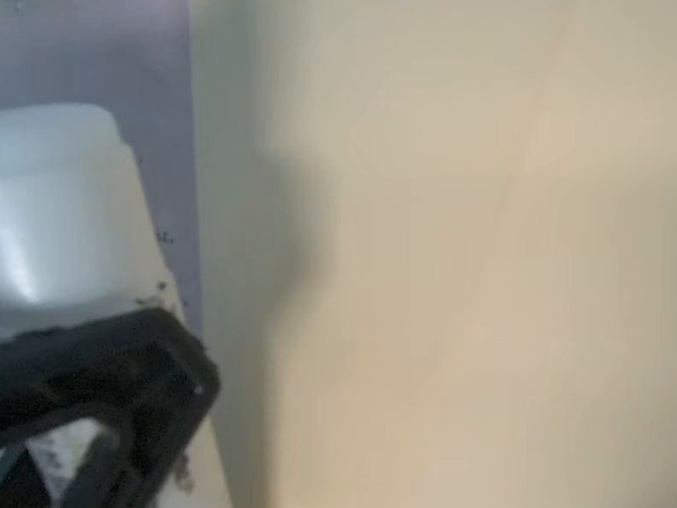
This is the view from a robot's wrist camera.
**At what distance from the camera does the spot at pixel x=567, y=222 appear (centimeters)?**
7.9 cm

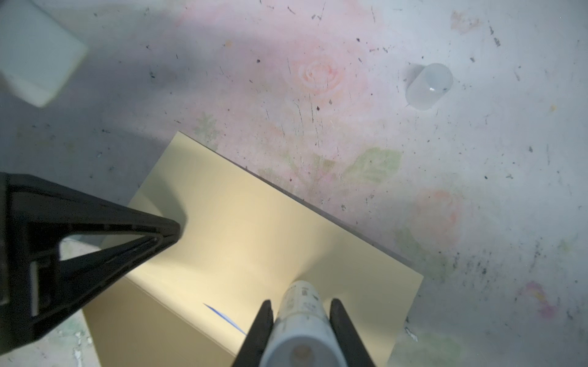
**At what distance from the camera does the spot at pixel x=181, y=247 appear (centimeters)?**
15.8 cm

